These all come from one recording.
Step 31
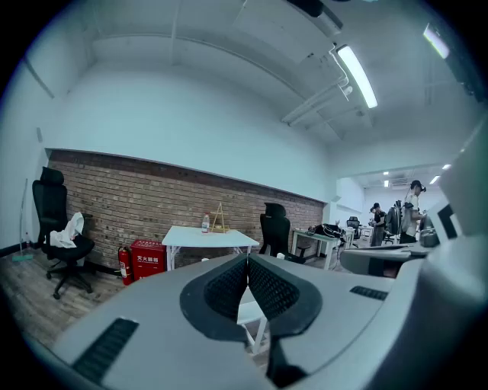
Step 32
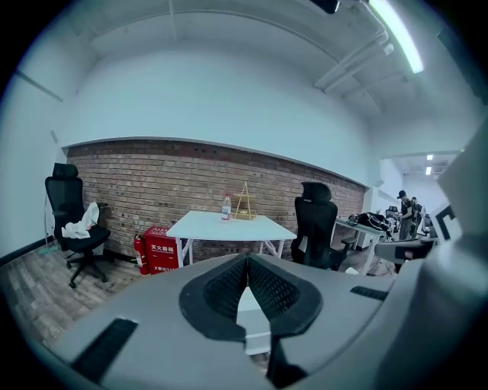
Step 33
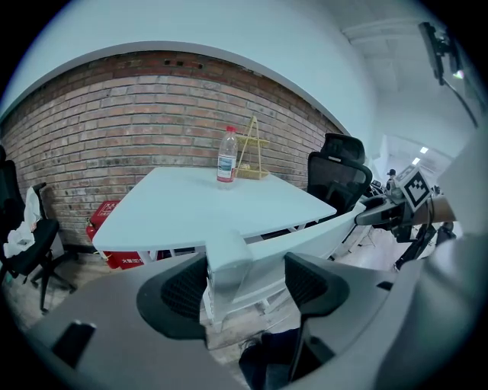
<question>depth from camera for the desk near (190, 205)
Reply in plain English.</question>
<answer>30 cm or so.</answer>
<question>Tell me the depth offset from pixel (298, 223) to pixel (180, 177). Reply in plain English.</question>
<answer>16 cm behind.</answer>
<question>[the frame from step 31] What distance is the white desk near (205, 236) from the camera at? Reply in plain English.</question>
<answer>It's roughly 102 cm from the lens.</answer>
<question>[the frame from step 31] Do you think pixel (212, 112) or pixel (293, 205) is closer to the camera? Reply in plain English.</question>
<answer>Looks like pixel (212, 112).</answer>
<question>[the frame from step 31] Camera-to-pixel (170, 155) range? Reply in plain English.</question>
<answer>That's 110 cm.</answer>
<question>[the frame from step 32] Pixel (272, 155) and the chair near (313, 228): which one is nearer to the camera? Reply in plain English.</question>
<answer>Looks like the chair near (313, 228).</answer>
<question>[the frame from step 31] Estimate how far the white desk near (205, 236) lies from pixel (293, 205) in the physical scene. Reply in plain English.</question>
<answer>It comes to 172 cm.</answer>
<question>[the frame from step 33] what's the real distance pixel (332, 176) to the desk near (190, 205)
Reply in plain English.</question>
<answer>That's roughly 89 cm.</answer>
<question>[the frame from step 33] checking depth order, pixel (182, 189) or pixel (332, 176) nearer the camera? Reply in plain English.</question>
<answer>That's pixel (182, 189).</answer>
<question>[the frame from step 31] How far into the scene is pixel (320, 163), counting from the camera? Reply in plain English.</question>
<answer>Pixel (320, 163) sits about 250 cm away.</answer>
